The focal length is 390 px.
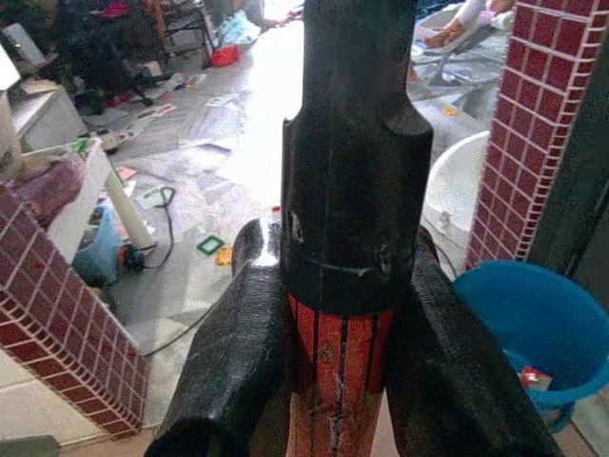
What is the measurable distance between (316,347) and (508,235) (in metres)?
0.847

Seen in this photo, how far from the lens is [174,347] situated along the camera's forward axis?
3.334 feet

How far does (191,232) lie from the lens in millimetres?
1369

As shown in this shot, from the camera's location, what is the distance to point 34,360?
650mm

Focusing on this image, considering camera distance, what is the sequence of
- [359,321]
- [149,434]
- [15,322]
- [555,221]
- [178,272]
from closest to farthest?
[359,321], [15,322], [555,221], [149,434], [178,272]

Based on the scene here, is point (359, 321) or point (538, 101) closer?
point (359, 321)

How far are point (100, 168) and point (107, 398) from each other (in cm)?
61.9

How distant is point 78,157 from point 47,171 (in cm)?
8.3

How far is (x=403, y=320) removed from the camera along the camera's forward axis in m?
0.066

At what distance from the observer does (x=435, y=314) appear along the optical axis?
0.203ft

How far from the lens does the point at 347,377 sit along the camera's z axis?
0.069 meters

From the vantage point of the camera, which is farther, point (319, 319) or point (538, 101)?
point (538, 101)

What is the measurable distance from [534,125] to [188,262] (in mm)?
1019

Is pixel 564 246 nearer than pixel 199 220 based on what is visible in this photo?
Yes

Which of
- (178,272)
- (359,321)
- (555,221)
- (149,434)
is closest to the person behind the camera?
(359,321)

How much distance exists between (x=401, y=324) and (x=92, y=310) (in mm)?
884

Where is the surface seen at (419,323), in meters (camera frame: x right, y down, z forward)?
(0.018, 0.016, 0.062)

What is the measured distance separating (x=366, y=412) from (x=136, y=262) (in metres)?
1.275

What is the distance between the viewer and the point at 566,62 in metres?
0.556

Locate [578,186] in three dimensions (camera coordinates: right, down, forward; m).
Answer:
(0.474, -0.071, 0.673)

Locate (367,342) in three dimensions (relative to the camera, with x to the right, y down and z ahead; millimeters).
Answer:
(10, 19, 65)

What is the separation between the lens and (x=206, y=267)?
48.37 inches

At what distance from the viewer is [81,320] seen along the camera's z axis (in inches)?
29.64
